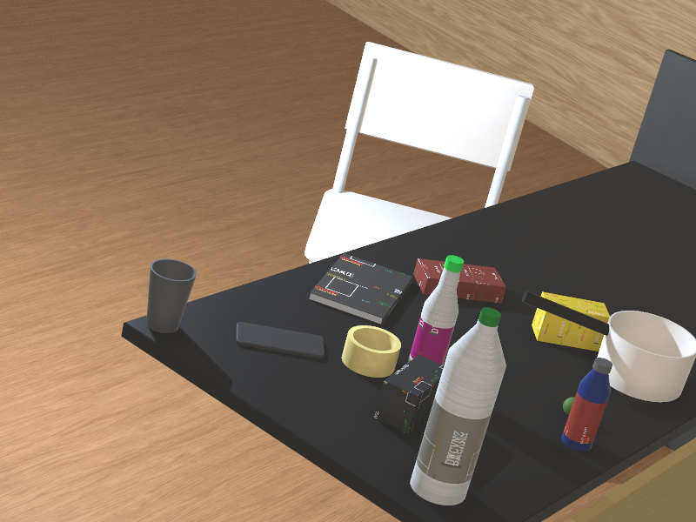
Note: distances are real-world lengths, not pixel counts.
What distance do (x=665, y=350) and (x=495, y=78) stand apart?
1063 millimetres

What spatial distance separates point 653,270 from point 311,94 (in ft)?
9.085

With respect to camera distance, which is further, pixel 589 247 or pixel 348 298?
pixel 589 247

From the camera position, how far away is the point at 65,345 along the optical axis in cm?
389.8

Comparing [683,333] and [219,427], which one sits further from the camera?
[219,427]

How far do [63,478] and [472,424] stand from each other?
134.9cm

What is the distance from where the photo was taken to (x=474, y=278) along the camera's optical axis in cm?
306.3

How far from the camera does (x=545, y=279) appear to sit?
3.229m

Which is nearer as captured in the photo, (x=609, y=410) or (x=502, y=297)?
(x=609, y=410)

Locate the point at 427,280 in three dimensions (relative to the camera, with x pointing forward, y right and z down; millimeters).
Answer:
(3021, 152, 37)

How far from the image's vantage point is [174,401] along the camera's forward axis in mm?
3781

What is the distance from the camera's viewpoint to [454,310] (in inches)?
104.67

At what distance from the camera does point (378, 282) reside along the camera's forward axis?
300.1cm

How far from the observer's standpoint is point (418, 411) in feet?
8.368

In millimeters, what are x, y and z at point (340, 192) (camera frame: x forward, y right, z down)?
(3961, -19, -171)

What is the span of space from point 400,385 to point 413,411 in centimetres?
4.7

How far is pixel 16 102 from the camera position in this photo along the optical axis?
206.27 inches

